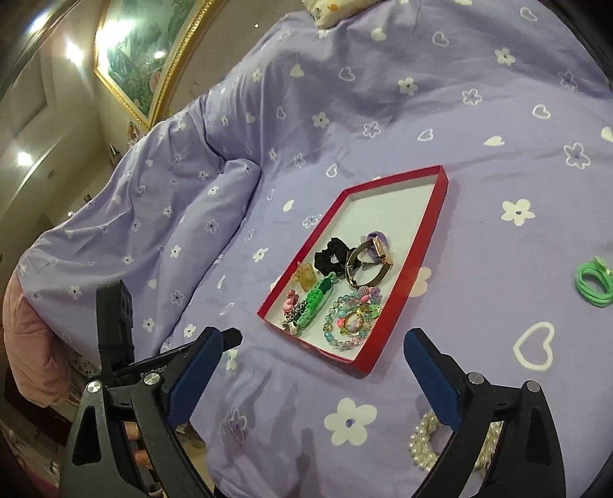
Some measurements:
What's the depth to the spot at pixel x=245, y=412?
Approx. 21.6 centimetres.
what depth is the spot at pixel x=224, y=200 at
Approx. 72.3 centimetres.
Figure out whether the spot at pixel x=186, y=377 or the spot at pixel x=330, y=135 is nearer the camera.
The spot at pixel x=186, y=377.
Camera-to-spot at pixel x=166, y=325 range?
Approx. 57.8 centimetres.
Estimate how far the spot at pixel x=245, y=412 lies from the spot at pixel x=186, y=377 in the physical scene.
Approx. 18.9 centimetres.
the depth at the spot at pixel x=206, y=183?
Approx. 89.2 centimetres.
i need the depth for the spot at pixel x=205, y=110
Approx. 77.6 centimetres.
